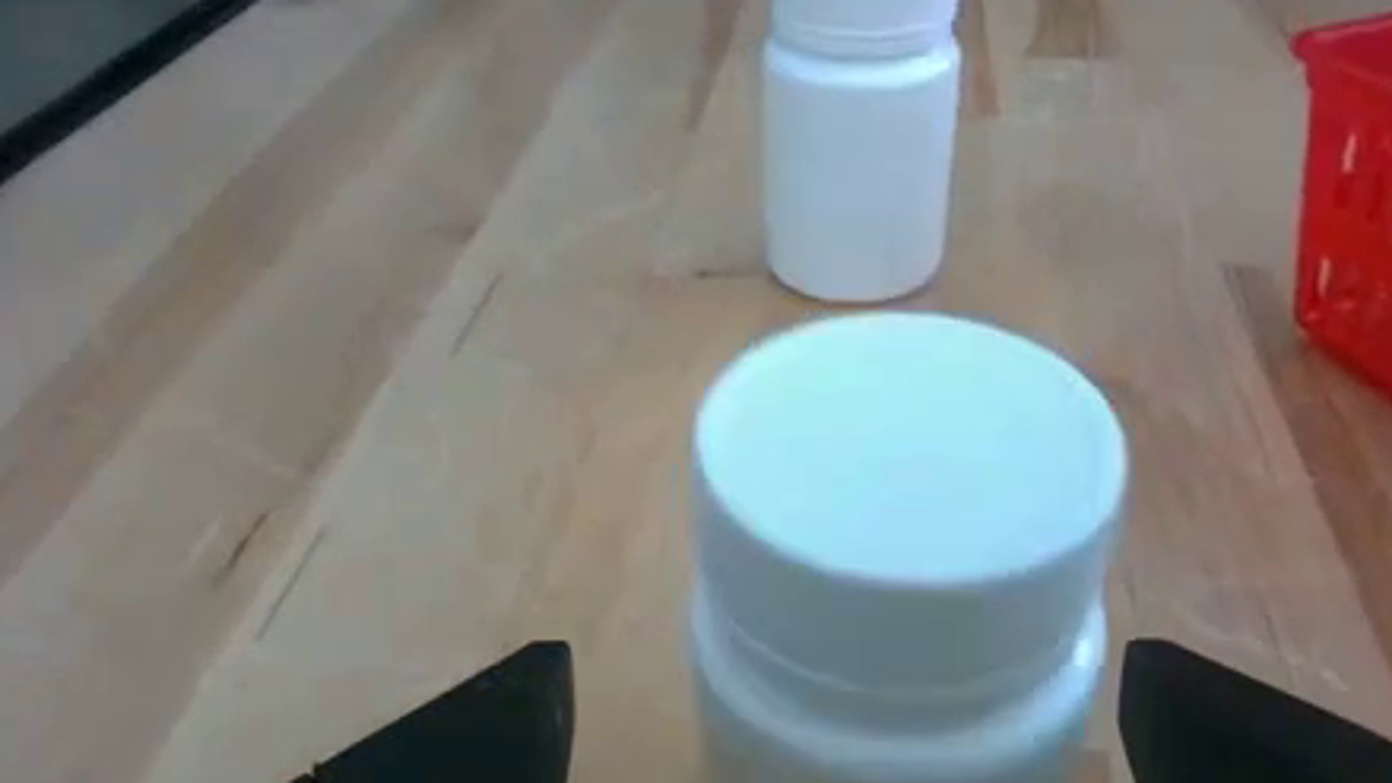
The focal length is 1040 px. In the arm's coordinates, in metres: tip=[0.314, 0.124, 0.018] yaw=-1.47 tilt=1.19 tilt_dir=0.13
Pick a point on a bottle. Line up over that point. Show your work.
Bottle: pixel (911, 442)
Spot straight below the gripper: (874, 695)
Offset right in the picture: about 0.003 m
Offset up in the picture: about -0.001 m
Picture right, in the arm's axes = (cos(yaw), sin(yaw)) = (cos(-1.47), sin(-1.47)) = (0.101, -0.995)
Picture up, in the arm's axes = (-sin(yaw), cos(yaw)) = (0.995, 0.101)
Move = offset right * picture right + offset up * picture up = 0.003 * (0.101, -0.995) + (-0.001) * (0.995, 0.101) = (-0.001, -0.003) m
Goal = tip + move = (0.314, 0.124) + (-0.001, -0.003) = (0.313, 0.121) m
Distance to move = sqrt((-0.001)^2 + (-0.003)^2) = 0.003 m
Already lined up (within 0.02 m)? 0.003 < 0.02, so yes
